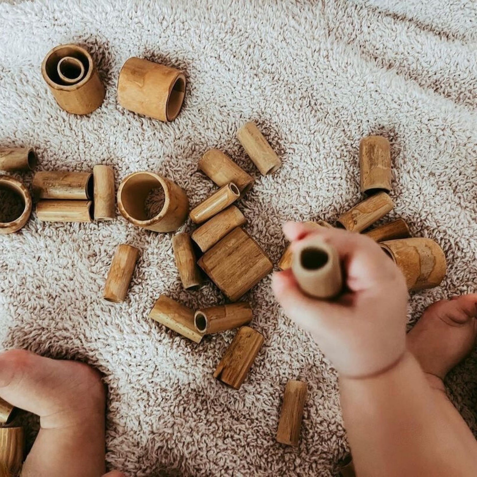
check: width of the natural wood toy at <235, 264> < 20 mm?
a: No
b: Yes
a: No
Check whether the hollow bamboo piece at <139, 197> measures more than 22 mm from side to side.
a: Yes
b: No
a: Yes
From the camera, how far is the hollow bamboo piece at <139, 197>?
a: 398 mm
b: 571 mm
b: 571 mm
